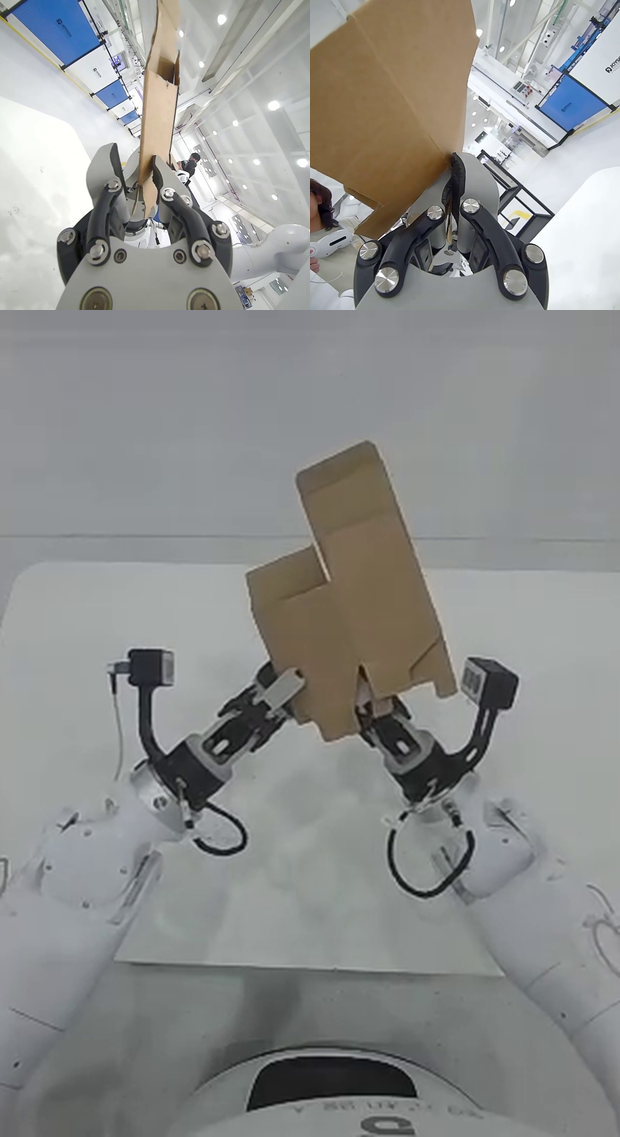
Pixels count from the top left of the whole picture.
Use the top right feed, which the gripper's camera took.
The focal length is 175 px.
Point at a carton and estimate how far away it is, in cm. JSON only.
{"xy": [362, 85], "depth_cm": 6.1}
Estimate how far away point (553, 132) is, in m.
3.38
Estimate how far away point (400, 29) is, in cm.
6.8
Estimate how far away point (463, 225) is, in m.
0.09
